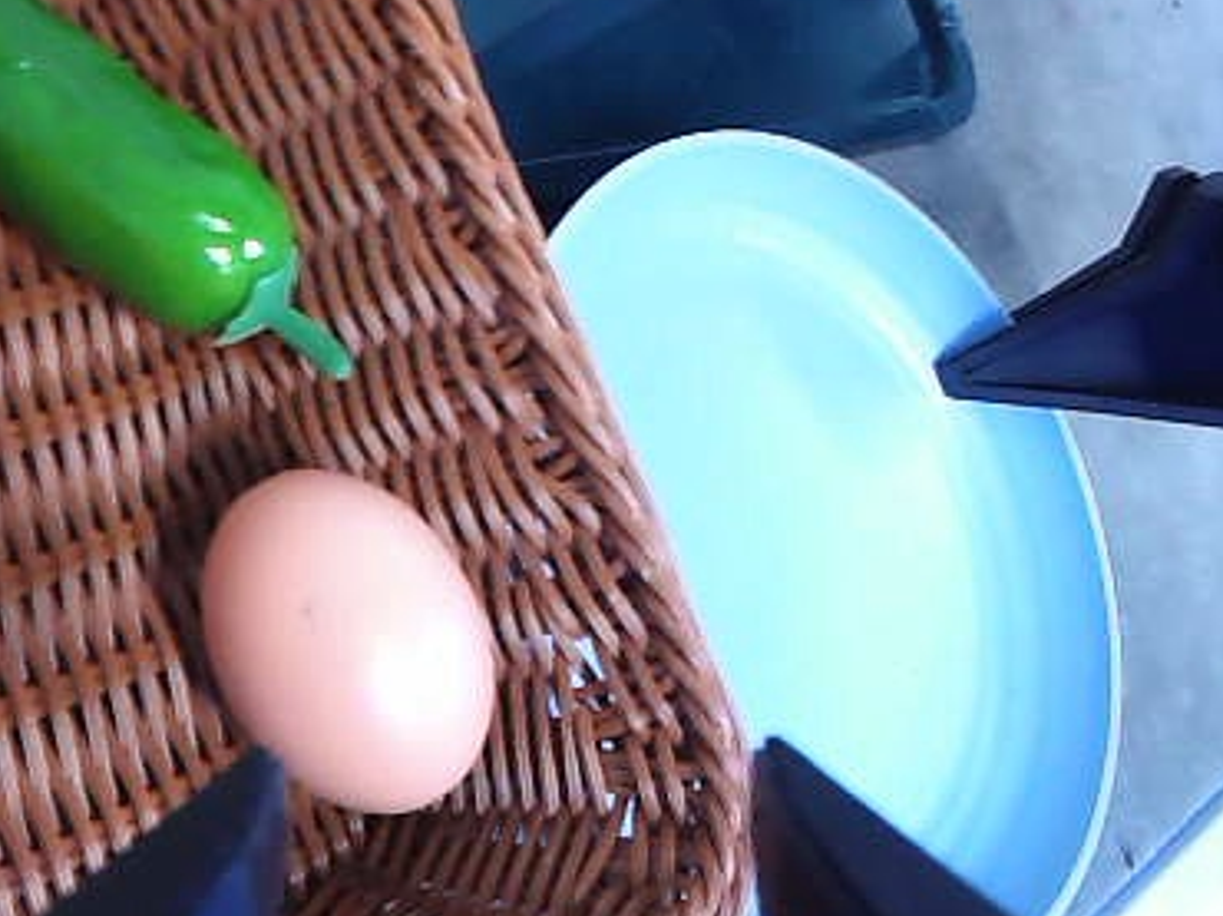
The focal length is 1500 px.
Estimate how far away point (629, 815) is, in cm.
26.2
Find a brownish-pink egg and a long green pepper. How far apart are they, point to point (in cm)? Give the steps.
Brownish-pink egg: at (352, 646), depth ≈ 23.3 cm
Long green pepper: at (1, 84), depth ≈ 23.9 cm
Difference across the image ≈ 10.5 cm
Depth difference = 23.9 − 23.3 = 0.6 cm
Straight-line distance = √(difference across the image² + depth difference²) = √(10.5² + 0.6²) = 10.5 cm
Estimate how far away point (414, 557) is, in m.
0.246
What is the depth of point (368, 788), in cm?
23.8
